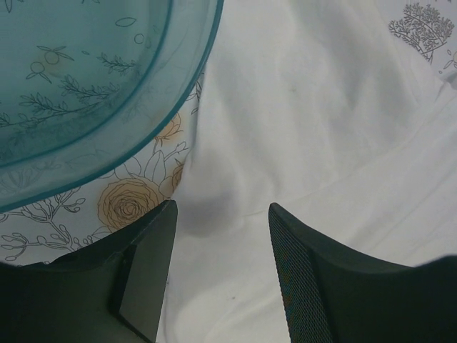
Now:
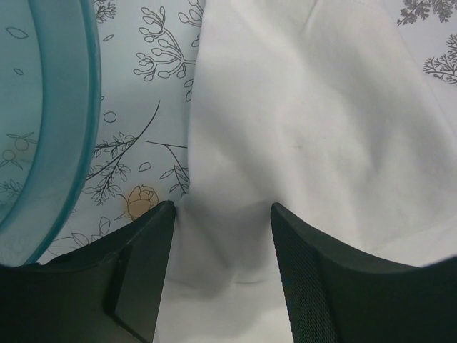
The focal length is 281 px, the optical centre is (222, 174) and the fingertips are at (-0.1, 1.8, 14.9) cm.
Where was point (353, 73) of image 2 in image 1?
[336, 28]
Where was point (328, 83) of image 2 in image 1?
[317, 35]
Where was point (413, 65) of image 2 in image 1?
[382, 21]
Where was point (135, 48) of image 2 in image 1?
out of view
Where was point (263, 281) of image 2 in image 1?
[262, 212]
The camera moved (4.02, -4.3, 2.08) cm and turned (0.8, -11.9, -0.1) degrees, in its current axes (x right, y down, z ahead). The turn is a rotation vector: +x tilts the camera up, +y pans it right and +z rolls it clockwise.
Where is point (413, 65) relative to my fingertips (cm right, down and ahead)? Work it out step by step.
Same point in image 1: (382, 21)
Lens distortion: small
With the camera's turn undone = (382, 21) rotated by (-0.8, 11.9, 0.1) degrees = (470, 2)
Parallax in y = 2 − 65 = -63 px
Pixels from centre = 2 − 174 = -172 px
Depth = (focal length × move down − pixels from centre × move ahead) ÷ parallax = (281 × (-4.3) − (-172) × 2.08) ÷ (-63) = (-1208.3 − (-357.76)) ÷ (-63) = -850.54 ÷ (-63) = 13.5 cm
Right of the camera = (x − centre x) × depth ÷ focal length = (413 − 222) × 13.5 ÷ 281 = 9.2 cm
Down from the camera = (y − centre y) × depth ÷ focal length = (65 − 174) × 13.5 ÷ 281 = -5.2 cm
From the fingertips = (right, down, depth) − fingertips = (9.2, -5.2, 13.5) − (-0.1, 1.8, 14.9) = (9.3, -7.0, -1.4) cm
Between the fingers? no
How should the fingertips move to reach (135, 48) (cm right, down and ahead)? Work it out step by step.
Same point in image 1: out of view, so can't triangulate
Estimated depth ≈ 13.6 cm
Right of the camera = (x − centre x) × depth ÷ focal length = (135 − 222) × 13.6 ÷ 281 = -4.2 cm
Down from the camera = (y − centre y) × depth ÷ focal length = (48 − 174) × 13.6 ÷ 281 = -6.1 cm
From the fingertips = (right, down, depth) − fingertips = (-4.2, -6.1, 13.6) − (-0.1, 1.8, 14.9) = (-4.1, -7.9, -1.3) cm
Between the fingers? no
